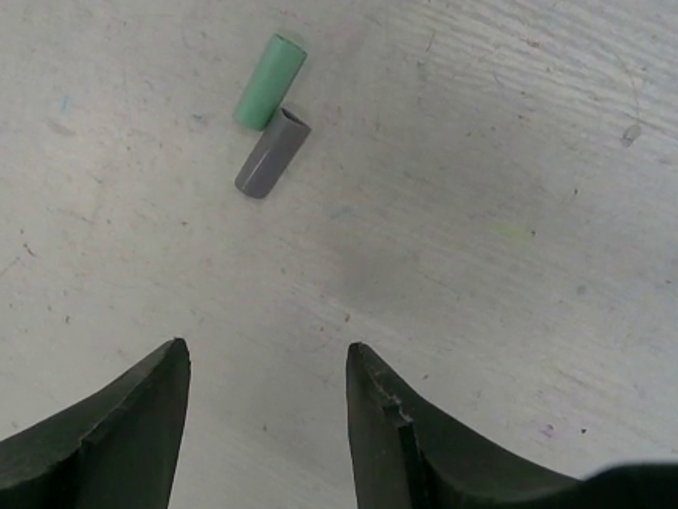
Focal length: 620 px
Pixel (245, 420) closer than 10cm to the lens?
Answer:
no
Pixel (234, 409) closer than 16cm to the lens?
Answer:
no
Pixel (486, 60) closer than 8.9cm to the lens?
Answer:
no
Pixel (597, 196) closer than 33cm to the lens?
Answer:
yes
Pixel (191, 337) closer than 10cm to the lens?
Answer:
no
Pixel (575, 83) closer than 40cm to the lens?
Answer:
yes
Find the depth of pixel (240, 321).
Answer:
About 23.3cm from the camera.
